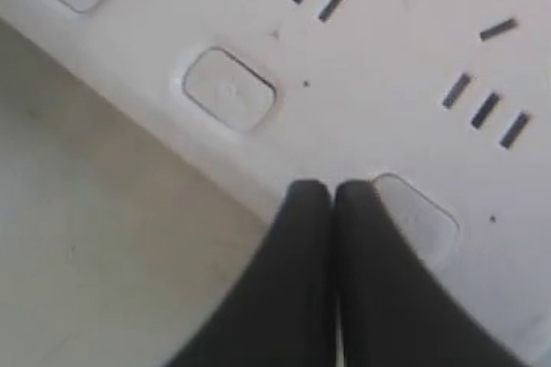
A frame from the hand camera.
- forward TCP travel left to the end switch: 1.2 centimeters
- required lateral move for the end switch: right
